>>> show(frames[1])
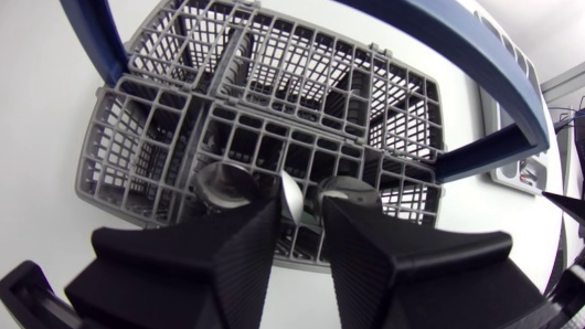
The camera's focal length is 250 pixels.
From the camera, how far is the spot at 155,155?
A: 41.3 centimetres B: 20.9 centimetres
B
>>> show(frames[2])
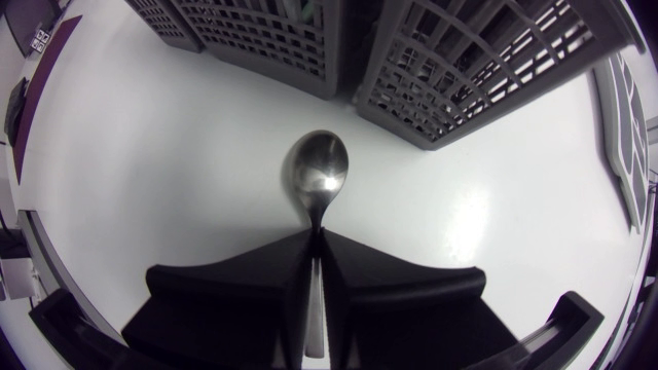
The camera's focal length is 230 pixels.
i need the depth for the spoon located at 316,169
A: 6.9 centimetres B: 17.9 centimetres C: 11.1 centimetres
C
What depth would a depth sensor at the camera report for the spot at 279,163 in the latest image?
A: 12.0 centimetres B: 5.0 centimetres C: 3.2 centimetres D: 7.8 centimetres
A
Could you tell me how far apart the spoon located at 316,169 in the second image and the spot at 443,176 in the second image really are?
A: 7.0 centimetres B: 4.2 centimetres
A
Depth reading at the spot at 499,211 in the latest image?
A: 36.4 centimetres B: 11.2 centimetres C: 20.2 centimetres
B
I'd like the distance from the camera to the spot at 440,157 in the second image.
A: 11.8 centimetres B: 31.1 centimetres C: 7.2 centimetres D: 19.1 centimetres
A
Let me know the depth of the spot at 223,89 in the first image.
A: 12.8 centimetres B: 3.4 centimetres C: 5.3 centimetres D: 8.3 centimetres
A
